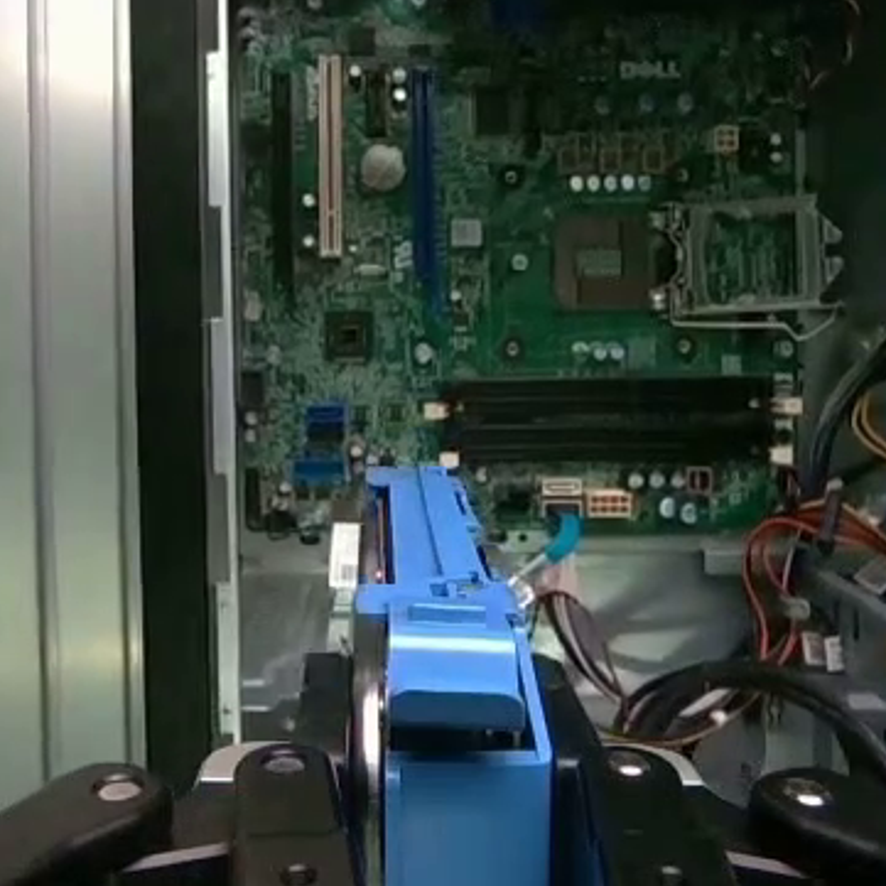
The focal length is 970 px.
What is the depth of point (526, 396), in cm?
42.0
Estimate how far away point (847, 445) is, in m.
0.43
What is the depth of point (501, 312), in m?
0.42
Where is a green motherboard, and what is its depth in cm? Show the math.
Position in the image: (533, 258)
Endpoints: (534, 34), (537, 515)
Apparent size = √((537 − 534)² + (515 − 34)²) = 481 px
True size ≈ 21.0 cm
Depth = focal length × true size / apparent size = 970 × 21.0 / 481 = 42.3 cm
